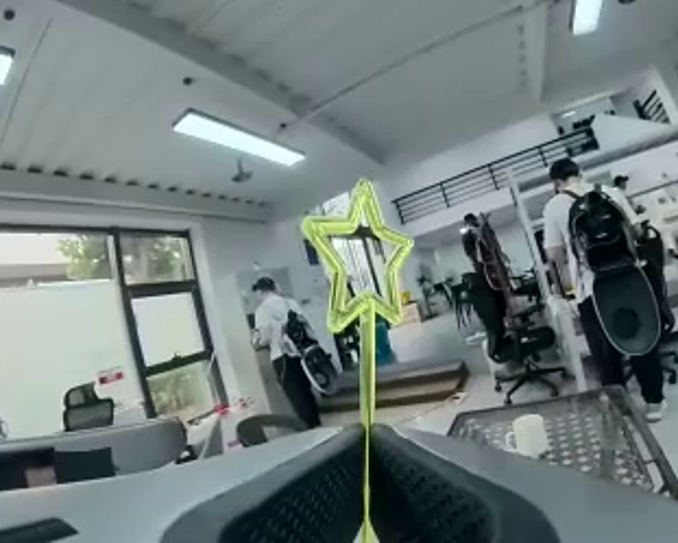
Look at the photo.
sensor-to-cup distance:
0.71m
